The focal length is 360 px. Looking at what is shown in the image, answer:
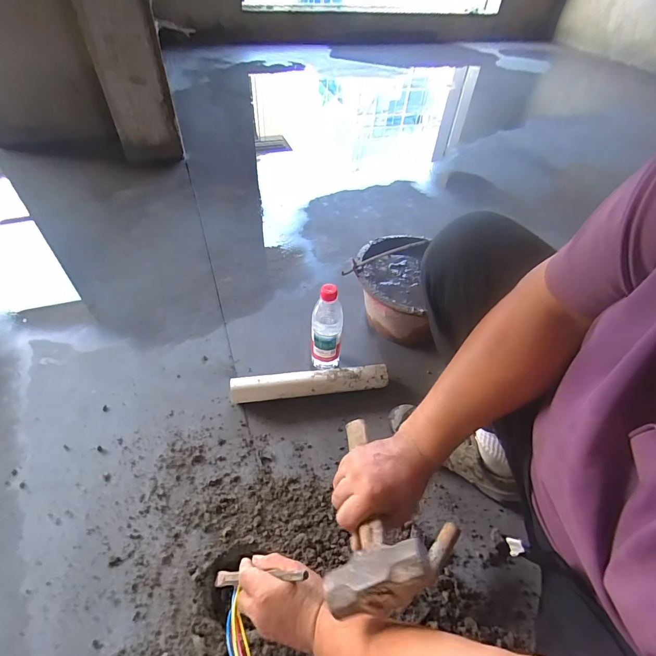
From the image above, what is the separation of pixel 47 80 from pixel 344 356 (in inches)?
50.65

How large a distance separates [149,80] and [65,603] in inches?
54.18

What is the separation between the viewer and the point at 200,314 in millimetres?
942

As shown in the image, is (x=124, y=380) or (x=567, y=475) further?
(x=124, y=380)

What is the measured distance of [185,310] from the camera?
37.49 inches

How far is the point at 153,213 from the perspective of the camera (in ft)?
3.830

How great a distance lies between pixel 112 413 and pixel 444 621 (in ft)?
2.251

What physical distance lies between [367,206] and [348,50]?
1414 millimetres

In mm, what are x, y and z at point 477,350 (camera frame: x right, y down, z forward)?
(159, 24, 386)

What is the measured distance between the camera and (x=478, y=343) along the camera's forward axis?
38.8cm

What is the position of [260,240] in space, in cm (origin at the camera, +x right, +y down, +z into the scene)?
(-21.8, -28.4, 117.7)

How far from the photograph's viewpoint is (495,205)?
141.2 cm

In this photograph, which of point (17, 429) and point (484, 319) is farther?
point (17, 429)

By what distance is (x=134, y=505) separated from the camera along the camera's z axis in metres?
0.616

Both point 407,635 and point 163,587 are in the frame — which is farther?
point 163,587

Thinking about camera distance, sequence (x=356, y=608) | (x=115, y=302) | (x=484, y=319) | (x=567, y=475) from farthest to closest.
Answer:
(x=115, y=302)
(x=484, y=319)
(x=356, y=608)
(x=567, y=475)

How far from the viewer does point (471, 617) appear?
53.6 centimetres

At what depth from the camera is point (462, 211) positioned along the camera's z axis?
4.486ft

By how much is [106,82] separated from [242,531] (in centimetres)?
139.0

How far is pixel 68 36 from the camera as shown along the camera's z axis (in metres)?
1.020

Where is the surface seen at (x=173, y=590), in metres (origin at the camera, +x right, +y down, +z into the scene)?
(-0.231, 0.391, 0.541)

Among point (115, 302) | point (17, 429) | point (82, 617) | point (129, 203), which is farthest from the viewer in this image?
point (129, 203)

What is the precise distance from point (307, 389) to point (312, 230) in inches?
25.24
